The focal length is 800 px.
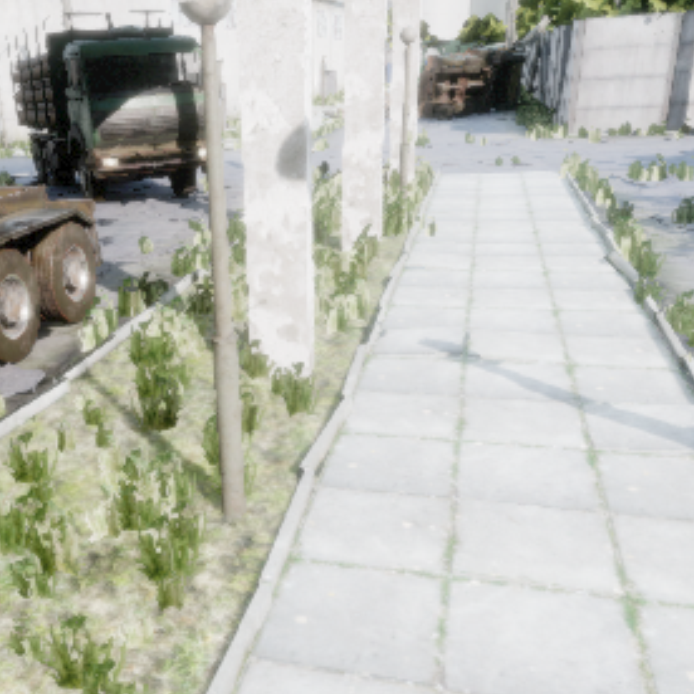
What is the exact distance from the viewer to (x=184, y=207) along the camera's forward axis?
749 inches

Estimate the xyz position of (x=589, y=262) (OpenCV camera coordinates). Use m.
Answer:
(3.43, -1.16, 12.84)

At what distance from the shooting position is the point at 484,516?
18.6 ft

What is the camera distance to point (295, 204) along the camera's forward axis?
7741 millimetres

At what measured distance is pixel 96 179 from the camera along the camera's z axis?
18504 mm

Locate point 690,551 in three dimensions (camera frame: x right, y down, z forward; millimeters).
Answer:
(2089, 1312, 5375)

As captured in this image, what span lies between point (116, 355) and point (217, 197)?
4527 mm

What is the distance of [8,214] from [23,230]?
108 cm

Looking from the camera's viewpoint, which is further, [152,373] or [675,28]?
[675,28]

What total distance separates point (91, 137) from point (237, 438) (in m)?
14.6

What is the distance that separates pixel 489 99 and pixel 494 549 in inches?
1696

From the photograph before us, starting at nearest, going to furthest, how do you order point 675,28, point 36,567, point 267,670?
point 267,670 < point 36,567 < point 675,28

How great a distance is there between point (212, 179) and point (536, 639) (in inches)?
126

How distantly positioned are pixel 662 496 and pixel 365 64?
9020 millimetres

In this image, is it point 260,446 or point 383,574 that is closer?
point 383,574

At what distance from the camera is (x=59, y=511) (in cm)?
472

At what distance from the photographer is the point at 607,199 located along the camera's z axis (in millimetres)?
17156

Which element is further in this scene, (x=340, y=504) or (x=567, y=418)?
(x=567, y=418)

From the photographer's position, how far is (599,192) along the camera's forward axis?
17.5 m

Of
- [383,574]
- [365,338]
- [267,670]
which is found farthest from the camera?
[365,338]

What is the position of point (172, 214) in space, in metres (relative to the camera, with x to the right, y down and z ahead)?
(-4.02, -2.93, 18.08)

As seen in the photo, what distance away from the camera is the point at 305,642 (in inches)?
171

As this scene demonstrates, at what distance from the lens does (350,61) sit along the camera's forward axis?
13.1 meters
